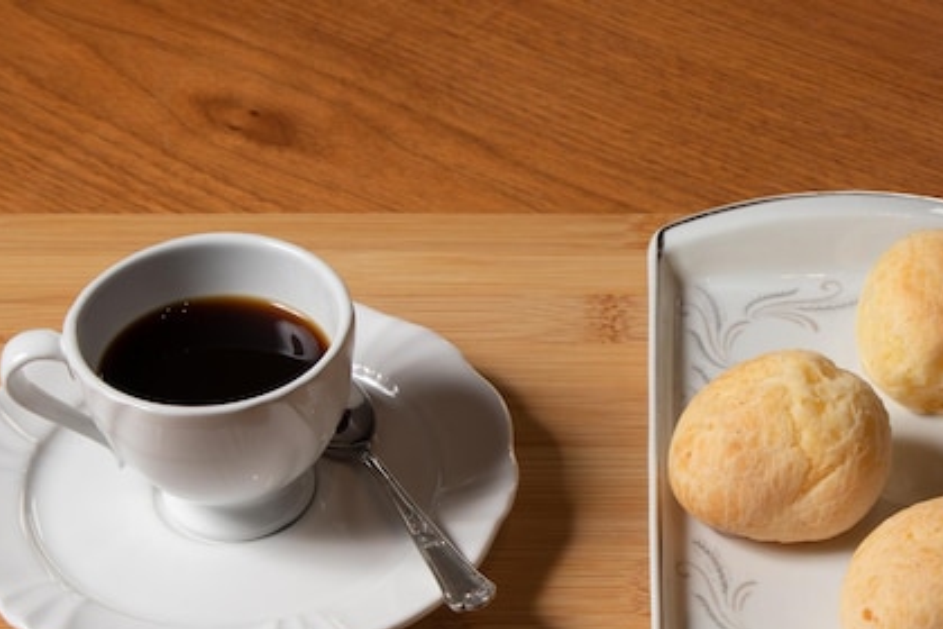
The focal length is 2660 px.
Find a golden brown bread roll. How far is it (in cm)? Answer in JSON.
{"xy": [782, 450], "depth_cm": 65.1}
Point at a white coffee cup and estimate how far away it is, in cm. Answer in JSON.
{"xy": [216, 436], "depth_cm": 62.1}
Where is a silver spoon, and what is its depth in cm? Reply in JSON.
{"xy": [409, 511], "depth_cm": 65.7}
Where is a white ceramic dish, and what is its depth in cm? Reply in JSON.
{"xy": [784, 598], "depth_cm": 65.7}
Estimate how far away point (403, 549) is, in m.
0.659
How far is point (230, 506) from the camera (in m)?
0.656
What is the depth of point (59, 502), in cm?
66.6
